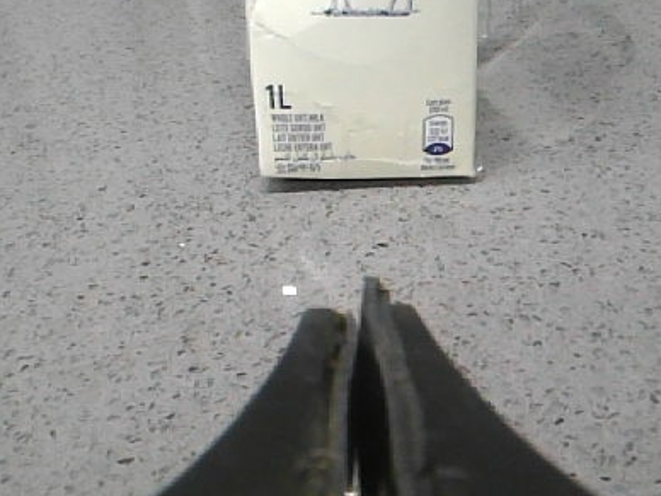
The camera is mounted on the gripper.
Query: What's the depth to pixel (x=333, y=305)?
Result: 0.238 m
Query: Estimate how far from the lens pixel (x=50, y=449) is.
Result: 0.202 m
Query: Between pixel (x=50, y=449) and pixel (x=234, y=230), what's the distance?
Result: 0.094 m
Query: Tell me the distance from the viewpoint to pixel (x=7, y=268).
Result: 0.266 m
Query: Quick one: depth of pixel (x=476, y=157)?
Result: 0.301 m
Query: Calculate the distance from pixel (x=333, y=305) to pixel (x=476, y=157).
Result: 0.096 m
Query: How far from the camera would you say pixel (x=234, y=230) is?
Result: 0.273 m
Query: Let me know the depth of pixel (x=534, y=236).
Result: 0.256 m
